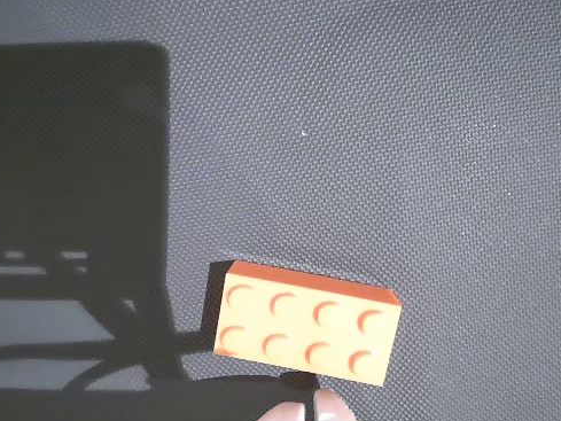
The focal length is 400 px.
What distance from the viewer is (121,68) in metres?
0.089

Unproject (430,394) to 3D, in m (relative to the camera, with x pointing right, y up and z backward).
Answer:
(0.035, -0.042, -0.089)

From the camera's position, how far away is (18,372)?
0.088 metres

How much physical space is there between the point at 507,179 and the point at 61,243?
100 mm

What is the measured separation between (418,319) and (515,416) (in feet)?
0.105

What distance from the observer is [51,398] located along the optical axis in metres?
0.087

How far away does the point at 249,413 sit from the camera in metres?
0.088

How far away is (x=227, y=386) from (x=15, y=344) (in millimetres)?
51

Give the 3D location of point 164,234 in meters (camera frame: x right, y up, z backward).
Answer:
(-0.026, -0.005, -0.088)

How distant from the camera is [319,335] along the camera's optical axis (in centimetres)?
8.0

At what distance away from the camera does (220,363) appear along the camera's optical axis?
0.289 ft

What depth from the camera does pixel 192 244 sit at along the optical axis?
0.088 meters

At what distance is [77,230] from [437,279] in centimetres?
8.2

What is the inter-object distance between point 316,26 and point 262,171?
0.032 meters

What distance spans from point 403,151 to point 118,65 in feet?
0.211

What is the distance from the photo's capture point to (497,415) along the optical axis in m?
0.089

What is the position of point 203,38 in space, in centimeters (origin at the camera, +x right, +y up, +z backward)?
(-1.7, 3.6, -9.0)

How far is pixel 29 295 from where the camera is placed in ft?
0.288
